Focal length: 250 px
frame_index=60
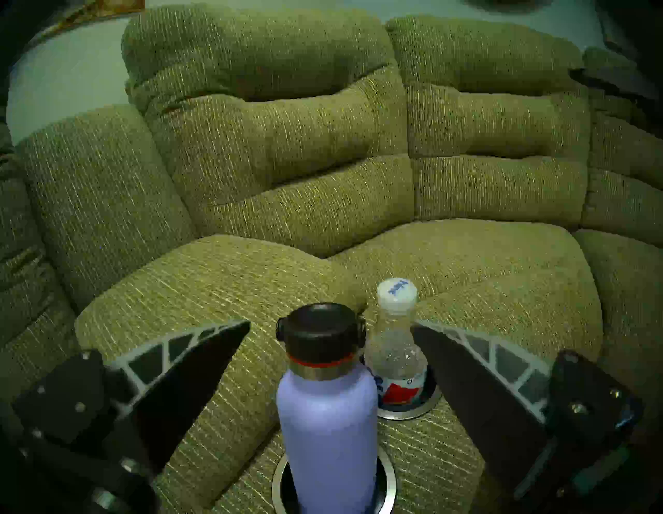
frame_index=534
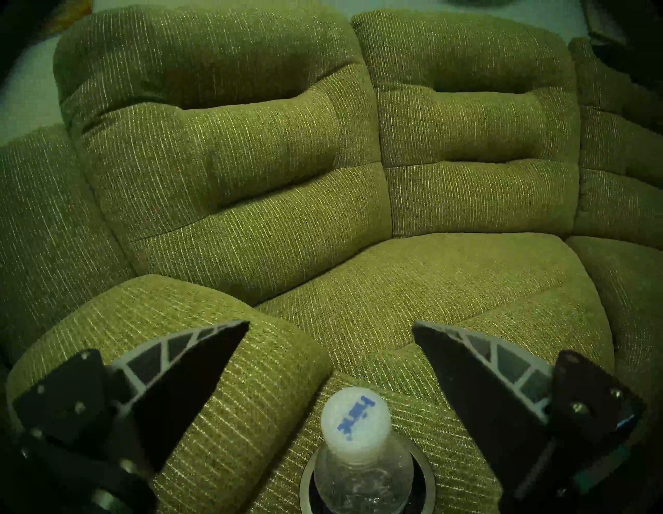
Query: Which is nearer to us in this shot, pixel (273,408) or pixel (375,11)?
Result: pixel (273,408)
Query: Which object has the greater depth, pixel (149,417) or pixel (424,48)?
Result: pixel (424,48)
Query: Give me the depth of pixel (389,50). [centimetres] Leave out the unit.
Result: 60.1
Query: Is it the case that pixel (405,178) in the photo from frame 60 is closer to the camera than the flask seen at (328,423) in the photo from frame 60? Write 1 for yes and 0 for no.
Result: 0
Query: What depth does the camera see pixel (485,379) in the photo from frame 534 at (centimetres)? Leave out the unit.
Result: 6.9
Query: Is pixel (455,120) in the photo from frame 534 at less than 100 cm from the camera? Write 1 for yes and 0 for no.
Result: 1
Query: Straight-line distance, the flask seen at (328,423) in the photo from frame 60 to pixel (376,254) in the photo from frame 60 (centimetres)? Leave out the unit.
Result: 50.2
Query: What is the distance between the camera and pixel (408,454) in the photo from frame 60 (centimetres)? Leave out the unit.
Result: 20.5
